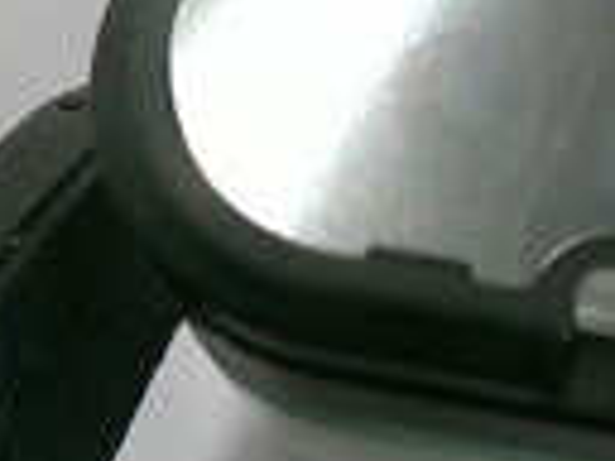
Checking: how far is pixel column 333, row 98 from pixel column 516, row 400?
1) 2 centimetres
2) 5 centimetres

1) 2 centimetres

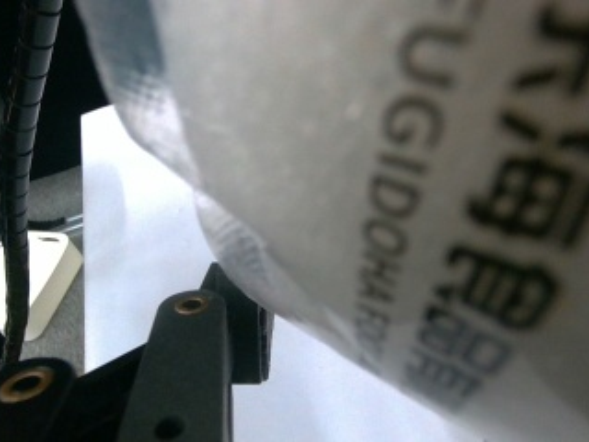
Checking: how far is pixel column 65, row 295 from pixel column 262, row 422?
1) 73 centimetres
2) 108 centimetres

2) 108 centimetres

